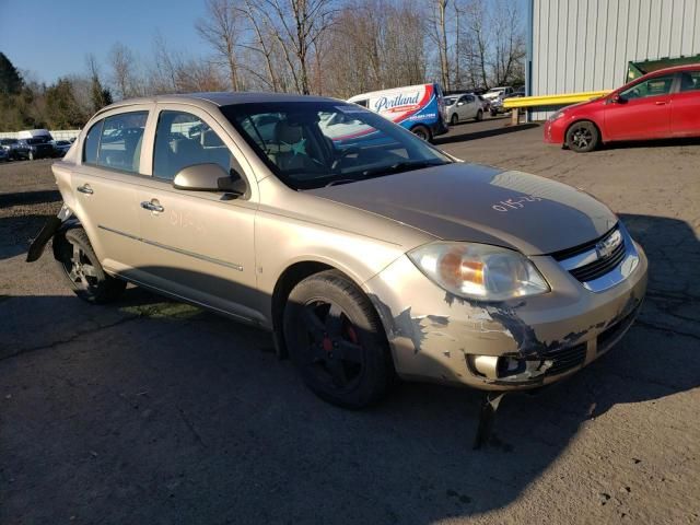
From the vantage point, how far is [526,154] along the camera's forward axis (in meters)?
12.1

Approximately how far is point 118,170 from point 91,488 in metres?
2.51

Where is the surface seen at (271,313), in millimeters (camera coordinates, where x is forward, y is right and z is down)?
(3139, -452, 294)

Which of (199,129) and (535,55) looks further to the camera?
(535,55)

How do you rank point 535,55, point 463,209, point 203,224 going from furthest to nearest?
point 535,55 > point 203,224 > point 463,209

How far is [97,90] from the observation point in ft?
175

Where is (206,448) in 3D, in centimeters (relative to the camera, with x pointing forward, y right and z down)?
(270, -72, 93)

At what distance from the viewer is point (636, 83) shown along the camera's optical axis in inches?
412

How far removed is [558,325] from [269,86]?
26.7 meters

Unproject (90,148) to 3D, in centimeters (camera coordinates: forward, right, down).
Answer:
(464, -222, -98)

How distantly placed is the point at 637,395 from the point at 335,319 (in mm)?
1632

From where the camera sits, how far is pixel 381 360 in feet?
8.72

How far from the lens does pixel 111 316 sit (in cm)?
461

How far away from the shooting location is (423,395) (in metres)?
3.02

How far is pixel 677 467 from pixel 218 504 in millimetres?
1952

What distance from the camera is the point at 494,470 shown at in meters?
2.38

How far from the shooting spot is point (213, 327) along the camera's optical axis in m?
4.20

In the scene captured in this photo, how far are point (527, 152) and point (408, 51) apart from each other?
35952 millimetres

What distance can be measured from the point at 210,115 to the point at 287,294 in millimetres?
1278

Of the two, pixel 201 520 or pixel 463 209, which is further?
pixel 463 209

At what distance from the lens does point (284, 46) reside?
22.0m

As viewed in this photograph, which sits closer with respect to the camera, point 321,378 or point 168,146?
point 321,378

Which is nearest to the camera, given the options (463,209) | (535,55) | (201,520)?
(201,520)
